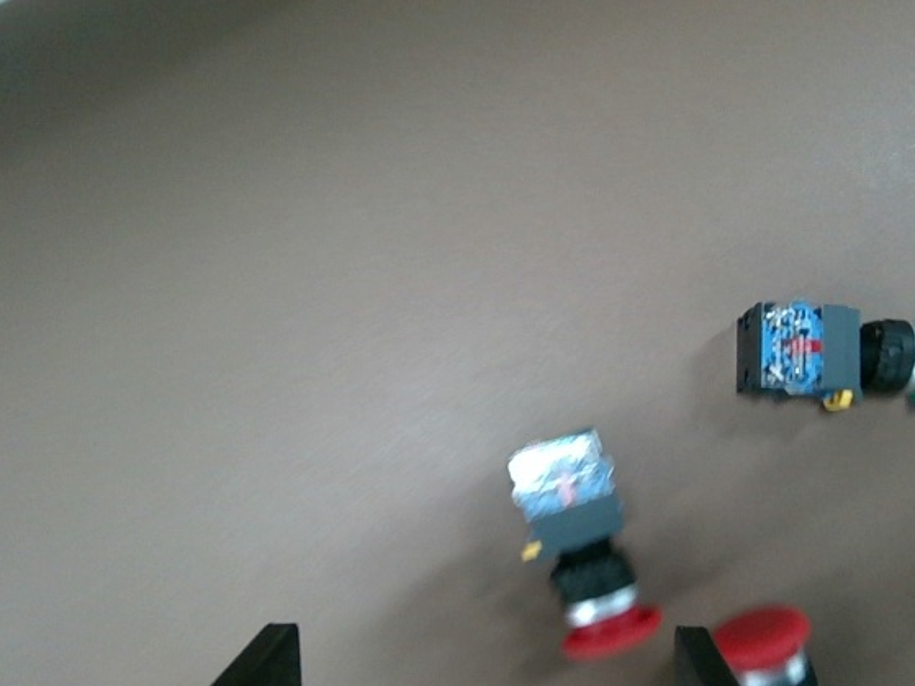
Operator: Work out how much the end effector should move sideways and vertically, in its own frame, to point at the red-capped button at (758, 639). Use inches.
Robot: The in-plane displacement from the gripper axis to the red-capped button at (758, 639) amounts to 3.7 in to the right and 1.3 in down.
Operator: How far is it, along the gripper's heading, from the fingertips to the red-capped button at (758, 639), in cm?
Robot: About 6.6 cm, forward only.
